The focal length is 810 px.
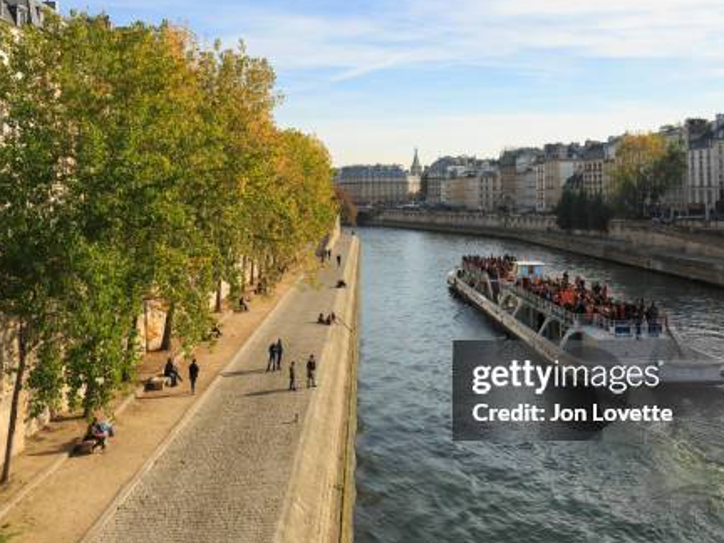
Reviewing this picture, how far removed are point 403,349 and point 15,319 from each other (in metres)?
26.4

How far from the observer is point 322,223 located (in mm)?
70395

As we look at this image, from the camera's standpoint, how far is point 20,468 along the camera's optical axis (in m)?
20.9

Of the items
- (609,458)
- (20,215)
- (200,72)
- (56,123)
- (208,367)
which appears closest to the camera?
(20,215)

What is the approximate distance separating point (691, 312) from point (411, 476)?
36.2m

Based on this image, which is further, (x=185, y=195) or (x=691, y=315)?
(x=691, y=315)

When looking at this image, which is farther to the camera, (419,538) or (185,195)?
(185,195)

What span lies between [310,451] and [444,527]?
4.13 m

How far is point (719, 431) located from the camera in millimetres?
27602

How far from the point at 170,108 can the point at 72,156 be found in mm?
4809

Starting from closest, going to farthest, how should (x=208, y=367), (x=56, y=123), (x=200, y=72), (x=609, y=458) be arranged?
1. (x=56, y=123)
2. (x=609, y=458)
3. (x=208, y=367)
4. (x=200, y=72)

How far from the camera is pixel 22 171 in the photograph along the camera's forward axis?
1905 cm

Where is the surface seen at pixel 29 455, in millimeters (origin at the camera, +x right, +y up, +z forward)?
(-9085, -5012, 21965)

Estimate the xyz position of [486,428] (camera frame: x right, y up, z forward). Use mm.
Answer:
(4683, -5880, 30224)

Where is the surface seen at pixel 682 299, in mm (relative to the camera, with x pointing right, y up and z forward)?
(24490, -2113, 61571)

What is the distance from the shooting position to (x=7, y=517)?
17.5m

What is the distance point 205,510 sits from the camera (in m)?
17.8

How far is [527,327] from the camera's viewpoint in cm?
4653

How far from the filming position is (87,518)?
57.3 feet

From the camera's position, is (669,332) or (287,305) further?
(287,305)

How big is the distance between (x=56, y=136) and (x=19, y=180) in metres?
1.84

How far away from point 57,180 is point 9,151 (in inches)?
56.7

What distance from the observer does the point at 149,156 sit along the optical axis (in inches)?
816
